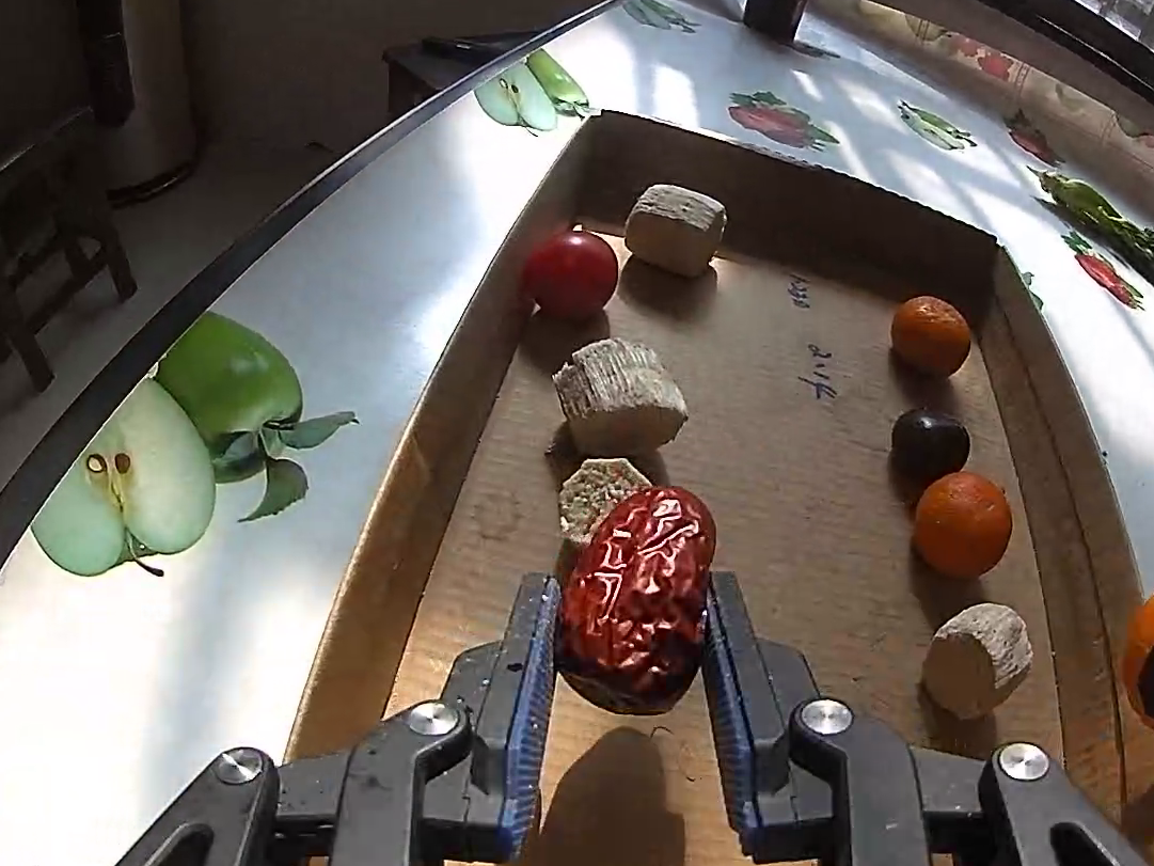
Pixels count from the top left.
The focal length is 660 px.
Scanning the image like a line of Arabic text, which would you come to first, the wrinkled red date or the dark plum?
the dark plum
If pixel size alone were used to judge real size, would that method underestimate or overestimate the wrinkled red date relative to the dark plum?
overestimate
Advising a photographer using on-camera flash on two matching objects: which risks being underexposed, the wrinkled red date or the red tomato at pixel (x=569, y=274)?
the red tomato
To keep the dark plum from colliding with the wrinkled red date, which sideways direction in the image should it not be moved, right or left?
left
